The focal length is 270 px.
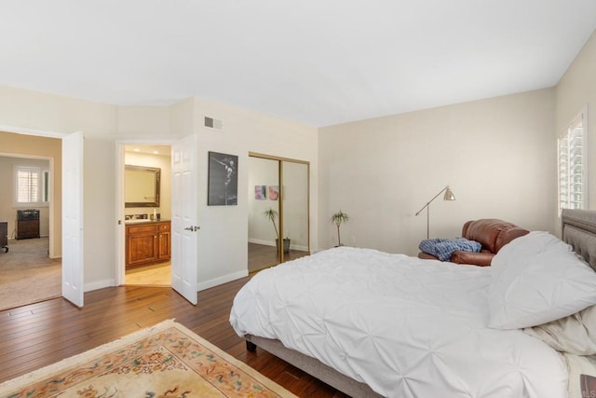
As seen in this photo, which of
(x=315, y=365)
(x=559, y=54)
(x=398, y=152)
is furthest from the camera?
(x=398, y=152)

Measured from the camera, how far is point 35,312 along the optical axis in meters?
3.07

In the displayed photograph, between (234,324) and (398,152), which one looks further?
(398,152)

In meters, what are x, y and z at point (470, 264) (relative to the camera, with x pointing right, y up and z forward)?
(1.79, -0.68, 2.81)

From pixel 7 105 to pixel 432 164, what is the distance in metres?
5.70

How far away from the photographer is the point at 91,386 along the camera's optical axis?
6.18 ft

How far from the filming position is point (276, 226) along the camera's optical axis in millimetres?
4988

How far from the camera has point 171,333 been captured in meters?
2.58

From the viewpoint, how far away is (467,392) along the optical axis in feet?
3.71

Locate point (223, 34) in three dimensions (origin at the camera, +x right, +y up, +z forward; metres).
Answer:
(-0.64, 1.39, 2.30)

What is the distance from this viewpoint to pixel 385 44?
8.13 ft

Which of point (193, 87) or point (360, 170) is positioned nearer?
point (193, 87)

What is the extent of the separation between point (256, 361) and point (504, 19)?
10.9 ft

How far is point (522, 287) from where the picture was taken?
1357 millimetres

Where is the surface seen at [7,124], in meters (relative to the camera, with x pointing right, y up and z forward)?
(-3.40, 0.87, 3.19)

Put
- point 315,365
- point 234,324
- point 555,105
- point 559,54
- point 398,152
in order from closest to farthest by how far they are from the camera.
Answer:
1. point 315,365
2. point 234,324
3. point 559,54
4. point 555,105
5. point 398,152

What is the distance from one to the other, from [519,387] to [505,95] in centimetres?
398

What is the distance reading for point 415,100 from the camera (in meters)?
3.97

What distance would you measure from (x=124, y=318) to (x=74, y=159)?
2.02 meters

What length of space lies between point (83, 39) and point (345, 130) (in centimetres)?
406

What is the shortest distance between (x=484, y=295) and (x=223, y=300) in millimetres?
2763

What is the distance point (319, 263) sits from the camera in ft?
8.21

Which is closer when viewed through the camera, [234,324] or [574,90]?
[234,324]
